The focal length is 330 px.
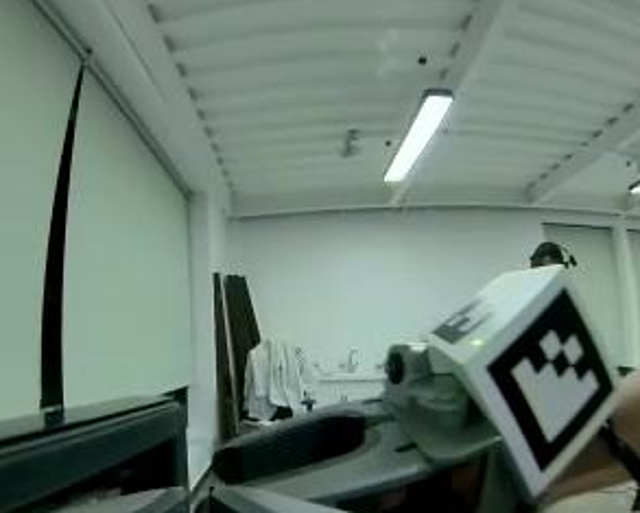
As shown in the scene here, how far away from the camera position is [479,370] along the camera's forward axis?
0.120m

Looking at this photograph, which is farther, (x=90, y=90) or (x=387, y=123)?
(x=387, y=123)

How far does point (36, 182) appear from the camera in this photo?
0.987m

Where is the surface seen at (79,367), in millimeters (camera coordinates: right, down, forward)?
(-1007, 455, 1094)

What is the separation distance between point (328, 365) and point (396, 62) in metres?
2.908

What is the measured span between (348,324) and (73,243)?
10.118 ft

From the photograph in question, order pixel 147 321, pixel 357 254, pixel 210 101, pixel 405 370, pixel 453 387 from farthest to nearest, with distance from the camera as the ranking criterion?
pixel 357 254 → pixel 210 101 → pixel 147 321 → pixel 405 370 → pixel 453 387

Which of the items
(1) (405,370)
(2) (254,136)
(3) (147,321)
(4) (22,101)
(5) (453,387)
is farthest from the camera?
(2) (254,136)

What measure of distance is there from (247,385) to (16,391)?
1.948m

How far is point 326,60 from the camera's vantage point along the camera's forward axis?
2217 mm

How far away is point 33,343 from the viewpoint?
886 millimetres

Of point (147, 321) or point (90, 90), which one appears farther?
point (147, 321)

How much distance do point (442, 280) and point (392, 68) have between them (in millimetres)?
2469

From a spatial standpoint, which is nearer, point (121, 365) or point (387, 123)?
point (121, 365)

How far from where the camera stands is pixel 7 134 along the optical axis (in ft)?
2.715

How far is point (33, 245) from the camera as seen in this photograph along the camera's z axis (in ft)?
3.114

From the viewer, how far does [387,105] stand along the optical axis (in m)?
2.769

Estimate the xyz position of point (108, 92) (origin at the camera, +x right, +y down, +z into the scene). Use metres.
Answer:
(-1.109, -1.003, 1.584)

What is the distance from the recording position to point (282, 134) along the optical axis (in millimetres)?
2977

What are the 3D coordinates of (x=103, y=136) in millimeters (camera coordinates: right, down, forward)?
(-1095, -709, 1519)

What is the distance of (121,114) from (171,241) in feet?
3.513

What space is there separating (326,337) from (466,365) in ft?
12.189

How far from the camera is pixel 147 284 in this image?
1.932 meters
